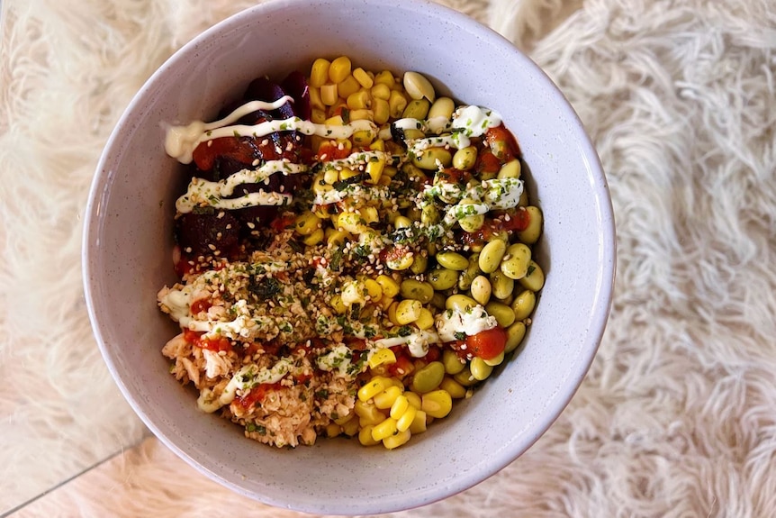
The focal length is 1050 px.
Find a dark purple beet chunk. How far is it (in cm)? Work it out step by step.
Location: (208, 233)
Endpoints: (176, 232), (239, 233)
Span in pixels = √((239 − 176)² + (233 − 232)²) = 63 px
Actual span ≈ 2.3 cm
Depth = focal length × actual span ÷ span in pixels = 1050 × 2.3 ÷ 63 = 38.3 cm
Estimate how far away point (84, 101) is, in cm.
46.8
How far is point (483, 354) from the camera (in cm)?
38.6
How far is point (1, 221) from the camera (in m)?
0.477
